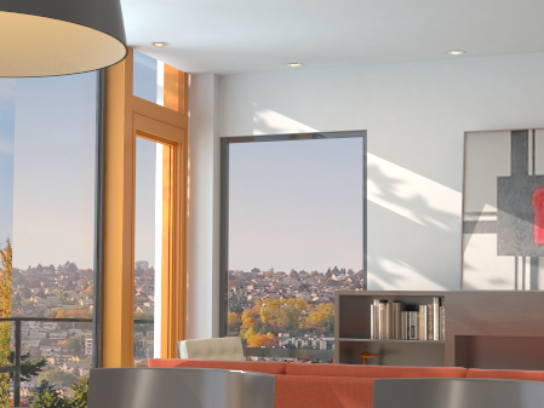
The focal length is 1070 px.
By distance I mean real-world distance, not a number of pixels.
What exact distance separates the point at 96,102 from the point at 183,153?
133 centimetres

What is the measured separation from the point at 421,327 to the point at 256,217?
205 cm

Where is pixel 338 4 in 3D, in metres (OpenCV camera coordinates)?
(0.46, -1.39, 7.51)

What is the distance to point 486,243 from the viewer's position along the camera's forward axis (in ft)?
28.7

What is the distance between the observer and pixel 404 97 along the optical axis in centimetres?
939

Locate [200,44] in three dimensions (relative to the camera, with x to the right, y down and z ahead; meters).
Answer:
(-0.58, -1.29, 8.71)

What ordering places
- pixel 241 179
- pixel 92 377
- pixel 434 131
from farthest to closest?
1. pixel 241 179
2. pixel 434 131
3. pixel 92 377

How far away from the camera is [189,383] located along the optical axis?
102 inches

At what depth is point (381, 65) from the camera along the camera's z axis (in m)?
9.48

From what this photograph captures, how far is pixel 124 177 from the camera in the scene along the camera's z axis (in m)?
8.66

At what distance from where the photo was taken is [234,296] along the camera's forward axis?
9.86 m

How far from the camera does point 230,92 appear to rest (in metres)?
9.96

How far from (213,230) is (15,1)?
26.5 feet

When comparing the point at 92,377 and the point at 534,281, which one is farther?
the point at 534,281

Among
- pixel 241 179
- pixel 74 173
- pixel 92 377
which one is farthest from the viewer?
pixel 241 179

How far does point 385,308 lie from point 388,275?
27.7 inches

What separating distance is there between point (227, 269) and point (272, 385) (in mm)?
7516

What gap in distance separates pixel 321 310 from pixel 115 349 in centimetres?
199

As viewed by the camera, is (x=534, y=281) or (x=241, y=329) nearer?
(x=534, y=281)

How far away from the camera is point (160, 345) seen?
9452 mm

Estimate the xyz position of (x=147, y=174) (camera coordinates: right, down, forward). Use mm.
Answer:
(-1083, -251, 9286)

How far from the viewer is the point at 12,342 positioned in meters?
7.44

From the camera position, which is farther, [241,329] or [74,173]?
[241,329]
